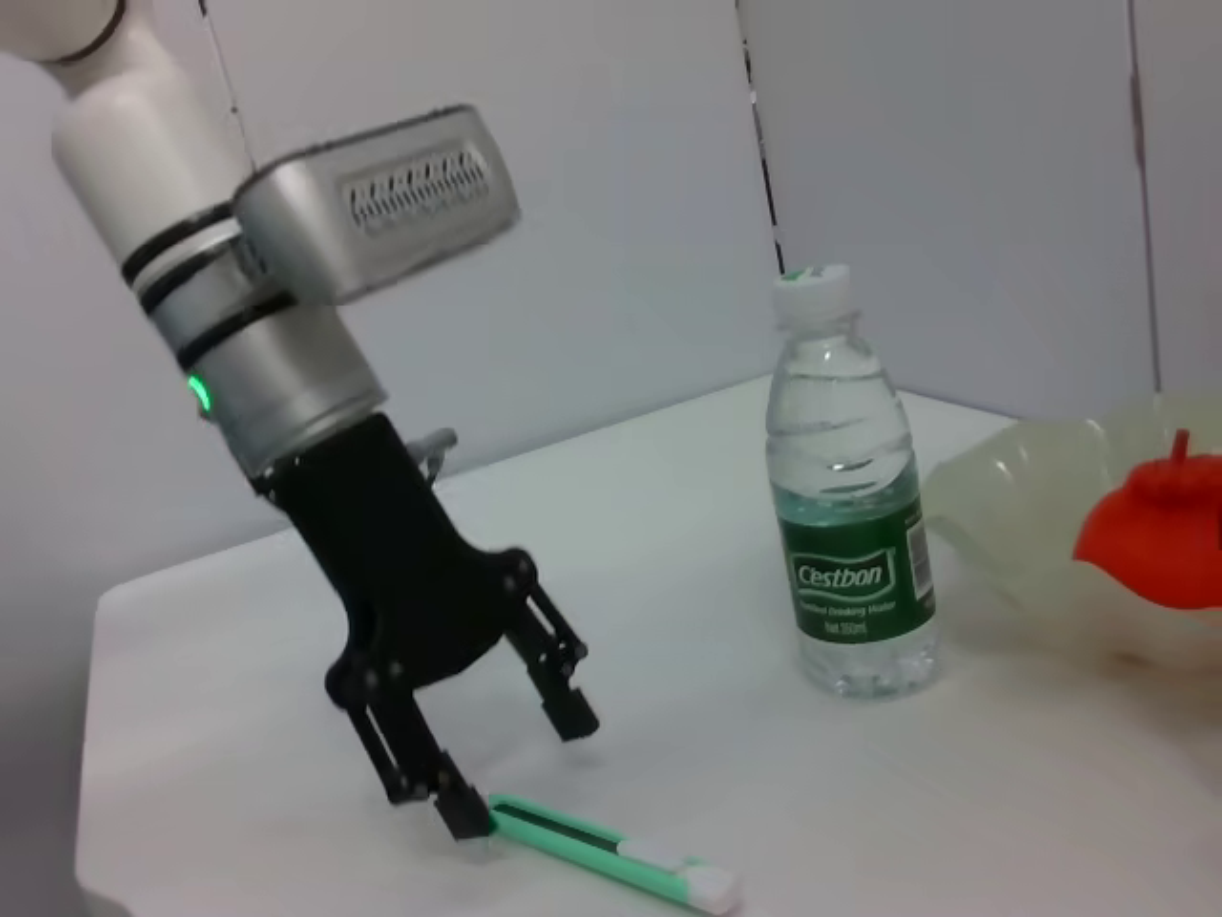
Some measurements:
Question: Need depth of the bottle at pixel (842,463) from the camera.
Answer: 45.6 cm

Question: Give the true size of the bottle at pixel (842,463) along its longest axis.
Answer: 17.9 cm

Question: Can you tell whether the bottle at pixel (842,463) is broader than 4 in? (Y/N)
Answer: N

